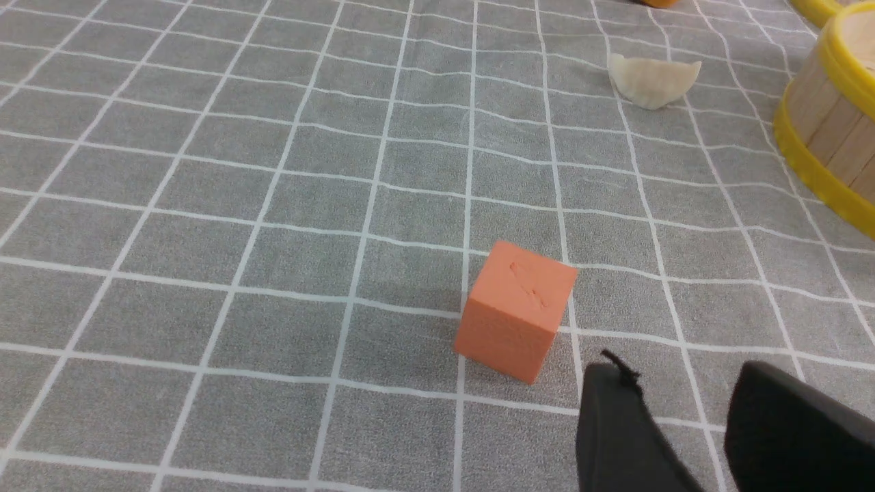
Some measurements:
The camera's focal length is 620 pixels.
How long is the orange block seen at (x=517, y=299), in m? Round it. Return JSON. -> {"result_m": 0.05}
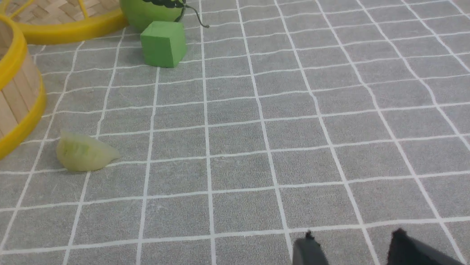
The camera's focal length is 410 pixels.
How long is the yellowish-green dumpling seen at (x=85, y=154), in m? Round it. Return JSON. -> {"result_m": 0.05}
